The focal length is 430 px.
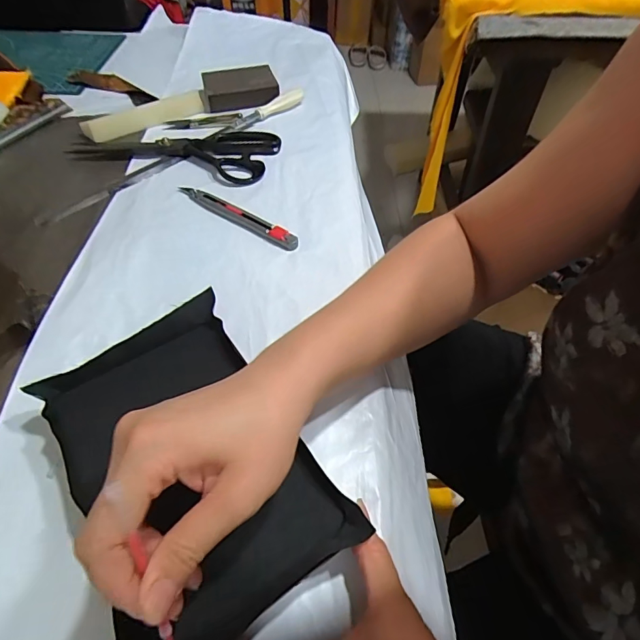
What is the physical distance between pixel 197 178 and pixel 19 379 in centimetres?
28.1

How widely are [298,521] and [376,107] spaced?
216.2 centimetres

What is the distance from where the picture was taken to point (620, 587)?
26.1 cm

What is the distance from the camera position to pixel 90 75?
0.634 metres

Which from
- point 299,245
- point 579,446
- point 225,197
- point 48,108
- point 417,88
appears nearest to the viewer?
point 579,446

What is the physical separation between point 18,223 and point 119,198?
0.335 ft

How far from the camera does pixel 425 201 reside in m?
1.063

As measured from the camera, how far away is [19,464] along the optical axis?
291 mm

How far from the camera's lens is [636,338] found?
22.3 centimetres

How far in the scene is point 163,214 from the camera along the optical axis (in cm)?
45.6

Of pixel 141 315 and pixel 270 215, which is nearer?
pixel 141 315

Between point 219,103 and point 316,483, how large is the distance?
1.713 ft

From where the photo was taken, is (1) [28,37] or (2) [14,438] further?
(1) [28,37]

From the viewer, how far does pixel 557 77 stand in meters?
0.851

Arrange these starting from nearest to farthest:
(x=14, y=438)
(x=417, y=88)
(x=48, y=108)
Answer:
(x=14, y=438)
(x=48, y=108)
(x=417, y=88)

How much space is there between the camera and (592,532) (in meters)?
0.294

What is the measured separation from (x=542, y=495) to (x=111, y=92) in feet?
2.390

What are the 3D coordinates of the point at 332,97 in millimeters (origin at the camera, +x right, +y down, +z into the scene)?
(18, -317, 616)

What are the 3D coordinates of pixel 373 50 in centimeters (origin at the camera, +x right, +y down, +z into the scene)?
(29.0, -146.3, 235.1)

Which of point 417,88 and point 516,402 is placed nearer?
point 516,402

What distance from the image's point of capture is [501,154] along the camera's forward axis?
109.1cm

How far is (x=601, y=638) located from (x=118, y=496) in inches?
11.34

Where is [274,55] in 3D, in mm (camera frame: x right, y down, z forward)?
(-74, -426, 697)
